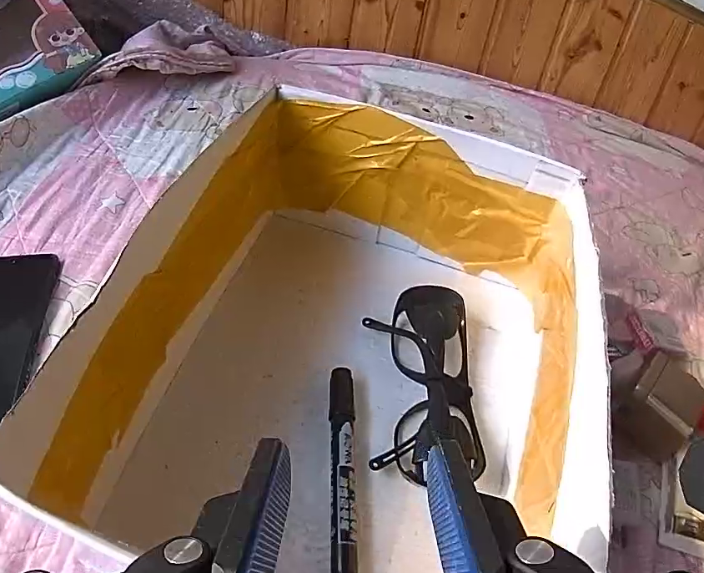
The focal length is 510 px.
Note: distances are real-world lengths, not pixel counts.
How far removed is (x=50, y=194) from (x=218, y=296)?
0.22 meters

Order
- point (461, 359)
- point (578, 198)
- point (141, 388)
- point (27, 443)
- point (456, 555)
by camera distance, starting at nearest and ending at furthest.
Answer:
point (456, 555) → point (27, 443) → point (141, 388) → point (578, 198) → point (461, 359)

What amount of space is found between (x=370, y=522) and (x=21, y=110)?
1.706 feet

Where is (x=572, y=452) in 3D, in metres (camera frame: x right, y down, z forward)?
(0.097, 0.072, 0.203)

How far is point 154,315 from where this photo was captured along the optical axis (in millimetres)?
274

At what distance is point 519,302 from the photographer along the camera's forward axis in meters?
0.39

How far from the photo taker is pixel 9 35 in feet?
1.47

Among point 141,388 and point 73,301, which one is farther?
point 73,301

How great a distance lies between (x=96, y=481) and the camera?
9.33 inches

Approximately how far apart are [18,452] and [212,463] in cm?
12.8

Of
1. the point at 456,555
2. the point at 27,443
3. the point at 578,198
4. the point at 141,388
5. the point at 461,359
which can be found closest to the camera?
the point at 456,555

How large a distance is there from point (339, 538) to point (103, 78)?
1.786ft

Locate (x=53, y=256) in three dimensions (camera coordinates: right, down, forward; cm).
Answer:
(-23.8, -2.7, 36.0)

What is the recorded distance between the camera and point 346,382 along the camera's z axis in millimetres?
317

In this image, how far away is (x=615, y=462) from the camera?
30.6cm

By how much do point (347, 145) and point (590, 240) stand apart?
7.21 inches

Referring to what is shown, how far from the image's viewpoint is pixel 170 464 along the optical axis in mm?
271

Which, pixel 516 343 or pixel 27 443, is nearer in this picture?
pixel 27 443

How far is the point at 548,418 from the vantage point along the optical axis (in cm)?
25.4

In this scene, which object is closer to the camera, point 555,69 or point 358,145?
point 358,145

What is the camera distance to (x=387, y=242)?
413mm

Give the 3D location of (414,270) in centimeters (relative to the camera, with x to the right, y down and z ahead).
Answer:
(4.9, -1.3, 40.3)
